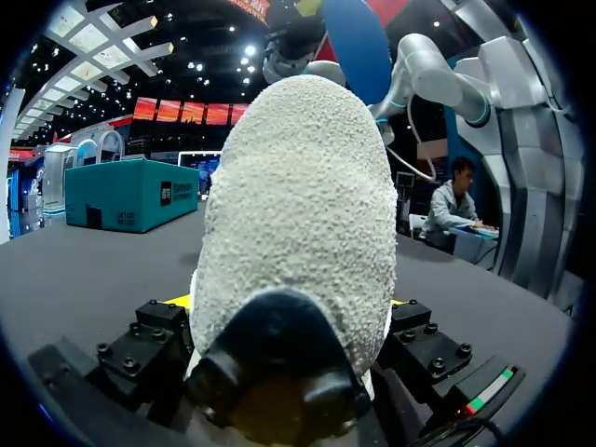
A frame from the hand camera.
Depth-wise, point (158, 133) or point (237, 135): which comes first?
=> point (237, 135)
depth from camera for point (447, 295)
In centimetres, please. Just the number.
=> 16.0
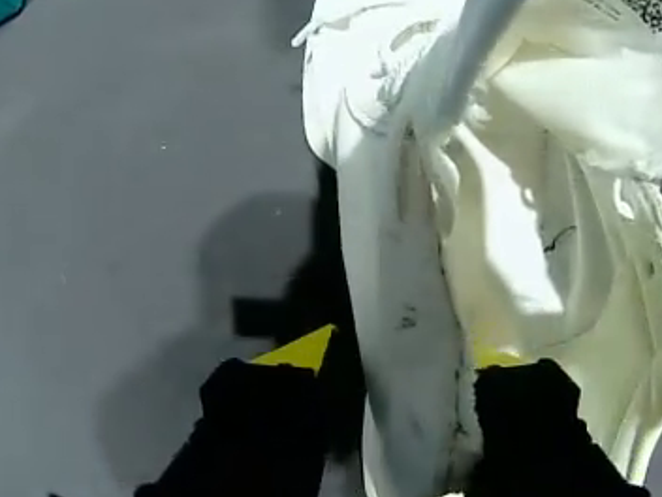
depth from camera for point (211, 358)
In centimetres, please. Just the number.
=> 17.5
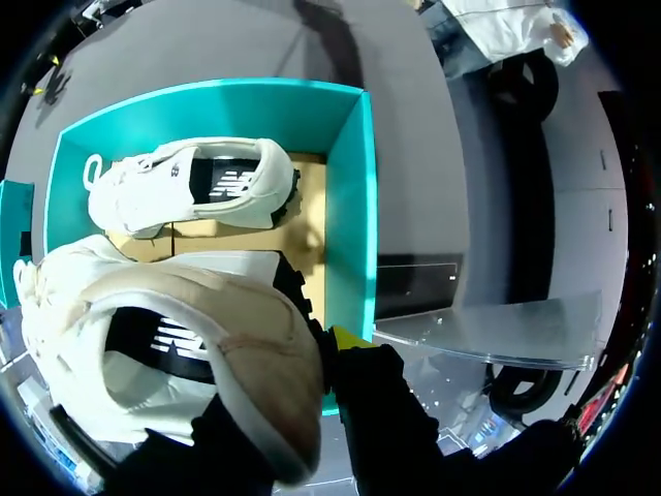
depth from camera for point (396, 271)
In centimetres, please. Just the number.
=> 32.8
